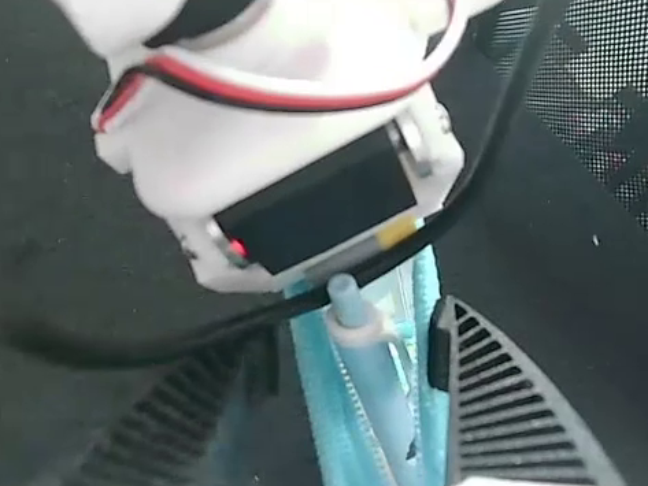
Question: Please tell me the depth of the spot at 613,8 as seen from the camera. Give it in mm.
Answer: About 442 mm from the camera.

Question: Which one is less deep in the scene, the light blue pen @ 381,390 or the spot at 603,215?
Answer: It looks like the light blue pen @ 381,390 is nearer.

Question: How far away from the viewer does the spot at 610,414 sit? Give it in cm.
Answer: 35.1 cm, roughly.

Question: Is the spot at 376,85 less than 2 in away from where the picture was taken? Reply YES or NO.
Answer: NO

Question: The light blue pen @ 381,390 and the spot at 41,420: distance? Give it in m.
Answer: Close to 0.183 m.

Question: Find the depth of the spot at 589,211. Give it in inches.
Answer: 17.7 in from the camera.

